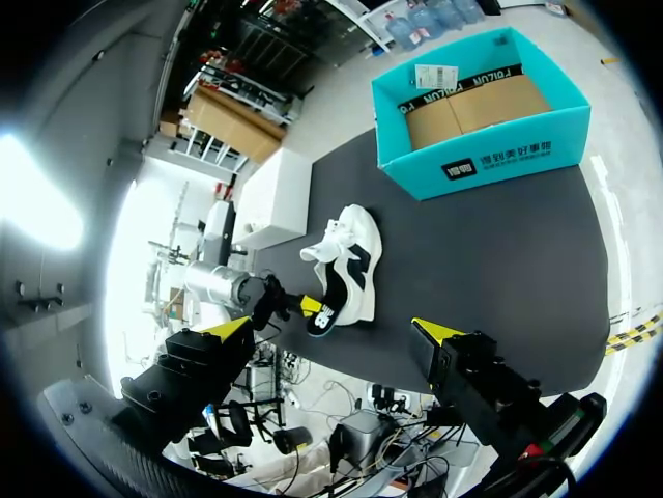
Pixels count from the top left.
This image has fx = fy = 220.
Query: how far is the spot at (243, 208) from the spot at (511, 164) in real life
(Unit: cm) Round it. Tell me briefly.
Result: The spot at (511, 164) and the spot at (243, 208) are 99 centimeters apart.
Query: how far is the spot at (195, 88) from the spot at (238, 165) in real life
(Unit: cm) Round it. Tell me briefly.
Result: The spot at (238, 165) and the spot at (195, 88) are 233 centimeters apart.
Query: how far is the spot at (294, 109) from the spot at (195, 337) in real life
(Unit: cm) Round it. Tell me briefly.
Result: The spot at (195, 337) and the spot at (294, 109) are 375 centimeters apart.
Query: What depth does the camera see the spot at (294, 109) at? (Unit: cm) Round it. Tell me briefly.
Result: The z-distance from the camera to the spot at (294, 109) is 304 centimeters.
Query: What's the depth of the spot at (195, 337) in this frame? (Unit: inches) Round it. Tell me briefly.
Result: The distance from the camera to the spot at (195, 337) is 3 inches.
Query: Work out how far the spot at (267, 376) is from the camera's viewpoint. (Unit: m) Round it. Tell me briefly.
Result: From the lens, the spot at (267, 376) is about 1.80 meters away.
